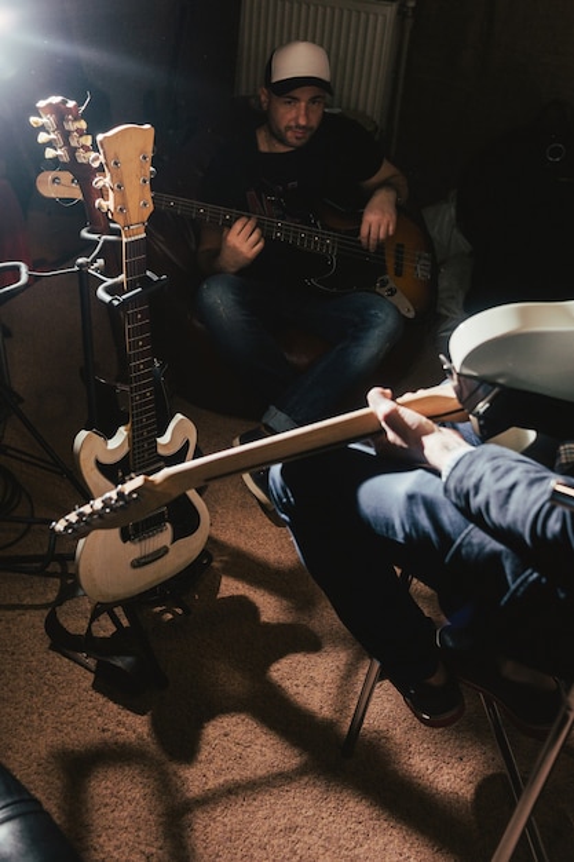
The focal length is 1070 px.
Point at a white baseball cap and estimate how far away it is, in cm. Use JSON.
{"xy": [298, 68], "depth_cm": 285.8}
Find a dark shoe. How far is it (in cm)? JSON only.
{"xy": [500, 687], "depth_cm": 193.7}
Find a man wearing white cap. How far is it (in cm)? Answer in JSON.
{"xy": [270, 265], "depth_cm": 290.8}
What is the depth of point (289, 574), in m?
2.548
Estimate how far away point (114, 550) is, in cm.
220.2
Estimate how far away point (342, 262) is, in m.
2.910
